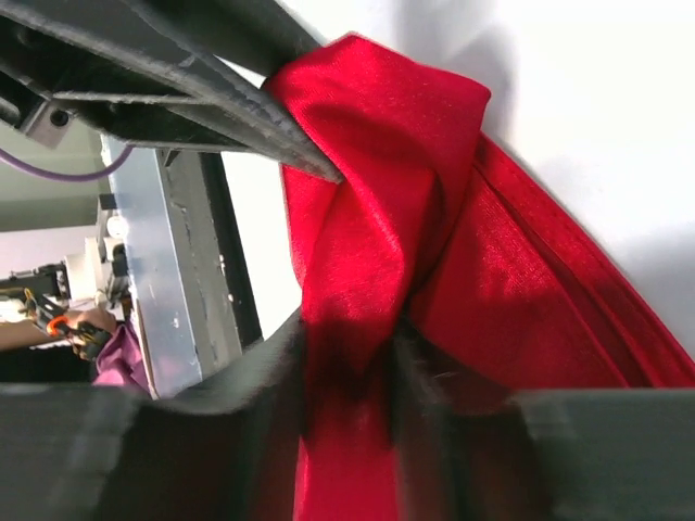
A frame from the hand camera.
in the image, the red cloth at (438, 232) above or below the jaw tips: above
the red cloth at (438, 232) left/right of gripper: right
